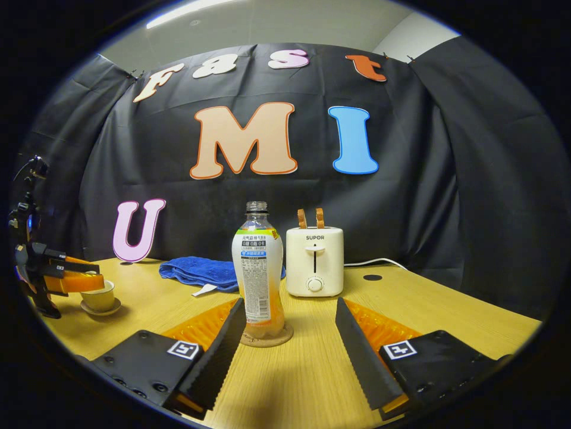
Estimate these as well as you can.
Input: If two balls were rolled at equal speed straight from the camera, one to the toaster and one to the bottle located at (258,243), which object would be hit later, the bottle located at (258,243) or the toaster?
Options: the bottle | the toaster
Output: the toaster
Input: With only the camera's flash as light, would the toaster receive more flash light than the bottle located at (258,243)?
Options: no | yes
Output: no
